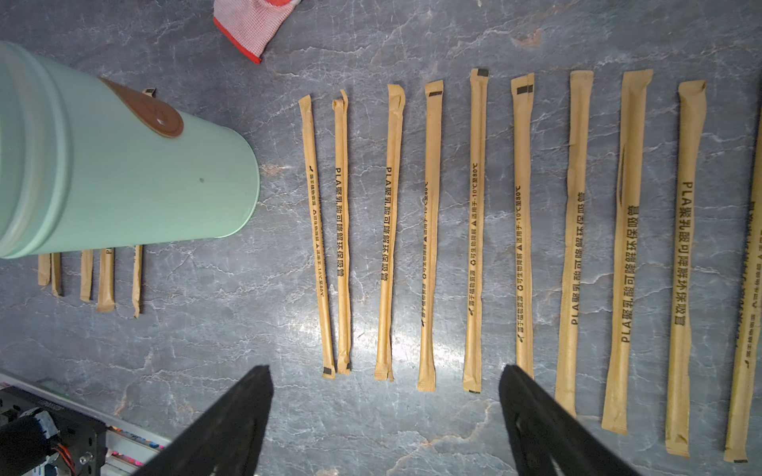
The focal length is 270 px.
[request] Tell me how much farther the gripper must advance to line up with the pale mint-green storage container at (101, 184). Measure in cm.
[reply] 7.6
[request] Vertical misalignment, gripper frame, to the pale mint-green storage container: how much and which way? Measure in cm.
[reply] 4.4 up
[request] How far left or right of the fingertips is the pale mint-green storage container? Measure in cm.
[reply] 15.4 left
